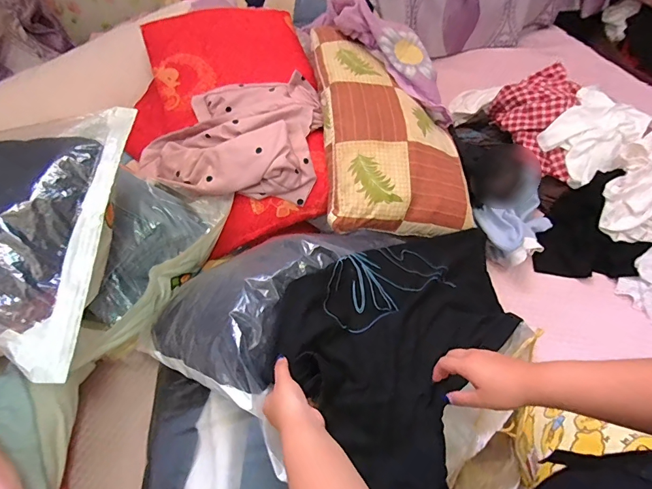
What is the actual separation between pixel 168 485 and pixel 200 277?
1.068ft

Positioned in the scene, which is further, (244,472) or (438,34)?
(438,34)

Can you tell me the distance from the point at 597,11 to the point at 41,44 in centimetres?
188.5

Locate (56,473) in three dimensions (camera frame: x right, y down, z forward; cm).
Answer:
(-41.2, 35.0, 59.6)

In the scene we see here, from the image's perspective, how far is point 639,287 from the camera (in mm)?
847

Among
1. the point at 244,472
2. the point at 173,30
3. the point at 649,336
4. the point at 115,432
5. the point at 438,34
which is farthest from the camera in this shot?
the point at 438,34

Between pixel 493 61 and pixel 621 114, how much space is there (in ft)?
1.584

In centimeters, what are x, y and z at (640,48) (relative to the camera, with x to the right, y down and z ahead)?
(115.8, -72.2, 143.7)

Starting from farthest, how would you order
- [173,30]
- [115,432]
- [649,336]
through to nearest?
[173,30] → [649,336] → [115,432]

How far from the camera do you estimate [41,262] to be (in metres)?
0.504

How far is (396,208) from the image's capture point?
29.37 inches

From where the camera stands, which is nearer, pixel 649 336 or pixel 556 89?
pixel 649 336

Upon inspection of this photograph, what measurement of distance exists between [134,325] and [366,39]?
785 millimetres

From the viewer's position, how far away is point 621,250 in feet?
2.889

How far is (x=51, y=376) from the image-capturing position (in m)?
0.450

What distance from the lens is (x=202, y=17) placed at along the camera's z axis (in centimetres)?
98.9

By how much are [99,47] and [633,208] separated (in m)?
1.474

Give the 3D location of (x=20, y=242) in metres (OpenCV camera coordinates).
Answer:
(-0.393, -0.002, 0.503)

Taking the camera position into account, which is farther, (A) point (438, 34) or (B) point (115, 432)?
(A) point (438, 34)

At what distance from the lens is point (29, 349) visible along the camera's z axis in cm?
45.3

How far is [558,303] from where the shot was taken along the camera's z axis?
87.0cm

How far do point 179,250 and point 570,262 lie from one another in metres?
0.867

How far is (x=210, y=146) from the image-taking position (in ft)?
2.672
